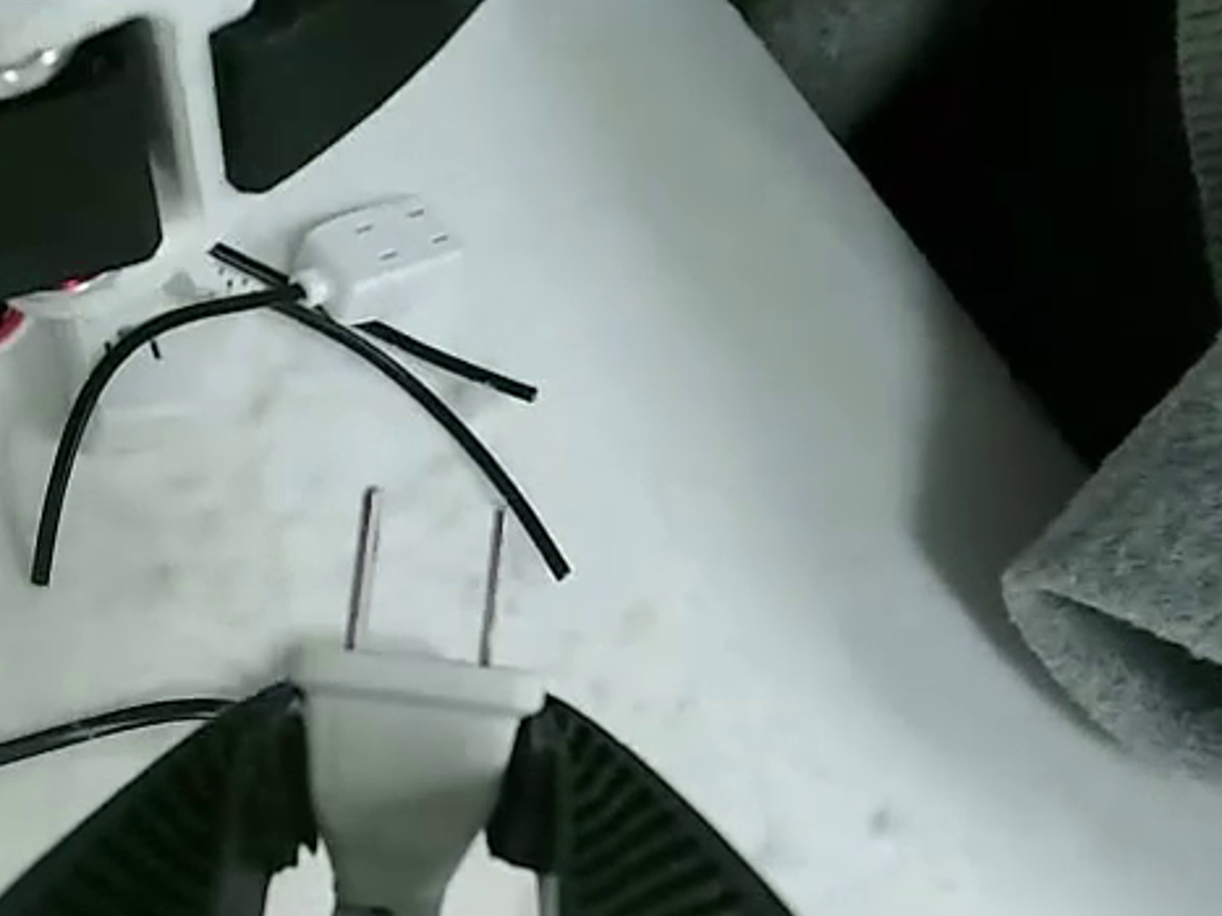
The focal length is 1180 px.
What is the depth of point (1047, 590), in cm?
35.7
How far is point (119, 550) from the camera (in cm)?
29.9
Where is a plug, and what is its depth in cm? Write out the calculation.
Position in the image: (375, 260)
Endpoints: (353, 213), (401, 309)
Span in the image = sqrt((401 - 353)**2 + (309 - 213)**2) = 107 px
Physical span ~ 3.3 cm
Depth = focal length * physical span / span in the image = 1180 * 3.3 / 107 = 36.4 cm
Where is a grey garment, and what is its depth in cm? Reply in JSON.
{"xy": [1136, 598], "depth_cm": 33.1}
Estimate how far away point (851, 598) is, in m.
0.385
